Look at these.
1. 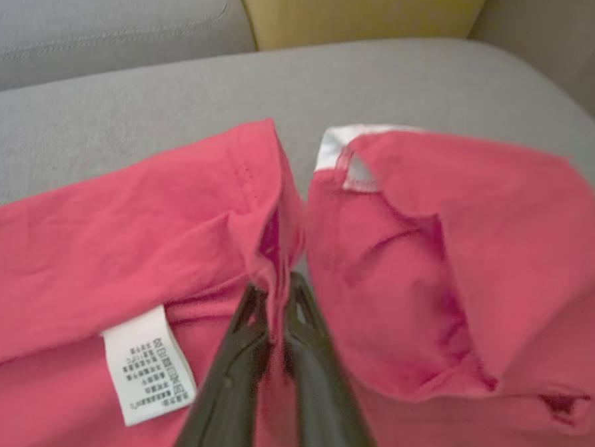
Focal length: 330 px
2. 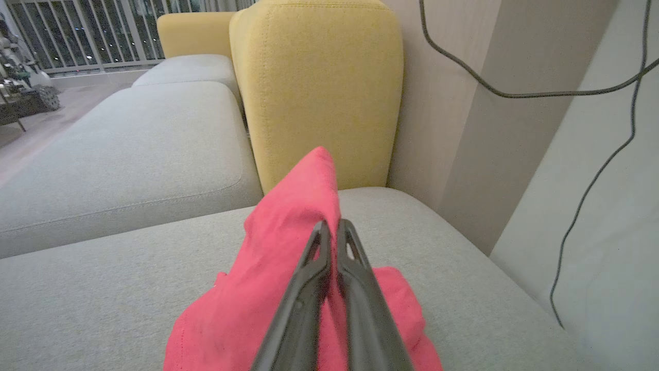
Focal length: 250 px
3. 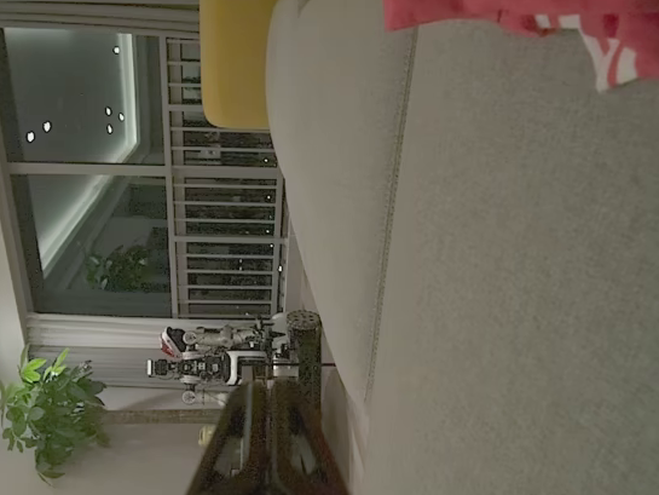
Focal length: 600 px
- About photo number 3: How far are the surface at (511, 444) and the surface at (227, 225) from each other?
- 397.4cm.
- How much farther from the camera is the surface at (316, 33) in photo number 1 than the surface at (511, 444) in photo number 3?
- 17.4cm.
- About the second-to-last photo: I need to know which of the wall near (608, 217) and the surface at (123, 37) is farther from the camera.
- The surface at (123, 37).
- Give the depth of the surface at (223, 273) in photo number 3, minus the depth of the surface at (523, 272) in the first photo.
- 412.0cm.
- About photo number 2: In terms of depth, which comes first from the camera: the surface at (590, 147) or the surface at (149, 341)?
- The surface at (149, 341).
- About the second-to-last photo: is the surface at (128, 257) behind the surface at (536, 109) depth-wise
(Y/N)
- N.
